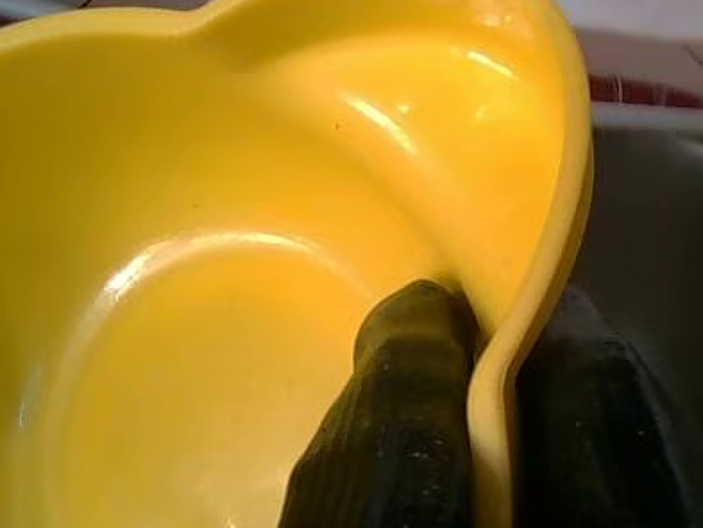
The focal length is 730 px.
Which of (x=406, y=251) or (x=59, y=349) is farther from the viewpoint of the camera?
(x=59, y=349)

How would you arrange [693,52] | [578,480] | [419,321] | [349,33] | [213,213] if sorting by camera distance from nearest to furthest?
[578,480] → [419,321] → [349,33] → [213,213] → [693,52]

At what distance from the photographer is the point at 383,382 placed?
6.7 cm

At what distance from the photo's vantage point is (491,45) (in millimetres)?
92

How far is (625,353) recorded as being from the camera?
0.066 m

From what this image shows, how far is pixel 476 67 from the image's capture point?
0.095 meters

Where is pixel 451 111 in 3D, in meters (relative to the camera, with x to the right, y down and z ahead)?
(0.014, -0.021, 0.099)

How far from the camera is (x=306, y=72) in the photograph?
0.359 ft

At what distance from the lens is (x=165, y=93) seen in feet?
0.383

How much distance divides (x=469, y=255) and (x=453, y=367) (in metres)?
0.031

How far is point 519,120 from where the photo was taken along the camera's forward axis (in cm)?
9.1

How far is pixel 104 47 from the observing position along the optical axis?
112 millimetres

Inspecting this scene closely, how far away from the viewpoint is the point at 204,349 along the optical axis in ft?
0.425

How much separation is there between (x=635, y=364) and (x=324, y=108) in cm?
6.4

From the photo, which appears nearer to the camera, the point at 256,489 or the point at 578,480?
the point at 578,480

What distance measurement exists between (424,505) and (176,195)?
0.296ft

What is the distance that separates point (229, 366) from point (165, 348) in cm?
1.3

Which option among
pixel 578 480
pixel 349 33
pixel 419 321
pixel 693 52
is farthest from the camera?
pixel 693 52

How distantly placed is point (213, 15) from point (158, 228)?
4.4cm

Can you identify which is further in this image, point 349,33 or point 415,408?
point 349,33

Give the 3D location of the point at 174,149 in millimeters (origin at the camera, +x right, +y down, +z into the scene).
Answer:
(-30, -20, 125)

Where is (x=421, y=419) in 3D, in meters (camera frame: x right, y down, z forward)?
(0.006, 0.014, 0.062)

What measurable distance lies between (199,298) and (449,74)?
0.207 ft
